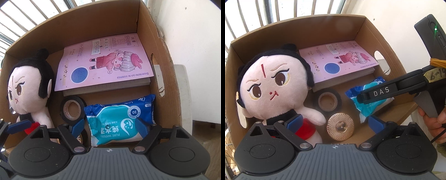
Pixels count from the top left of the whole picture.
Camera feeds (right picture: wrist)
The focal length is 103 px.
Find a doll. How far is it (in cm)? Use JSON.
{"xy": [277, 88], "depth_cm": 13.8}
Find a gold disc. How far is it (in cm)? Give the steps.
Position in the image: (340, 126)
Opposite edges: (326, 126), (354, 126)
Size in the image = 354 - 326 = 28 px
Real size: about 5.6 cm
Distance = focal length * real size / size in the image = 103 * 5.6 / 28 = 20.6 cm
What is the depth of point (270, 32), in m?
0.156
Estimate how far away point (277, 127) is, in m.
0.079
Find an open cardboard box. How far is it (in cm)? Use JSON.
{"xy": [308, 29], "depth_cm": 20.5}
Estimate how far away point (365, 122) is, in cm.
23.4
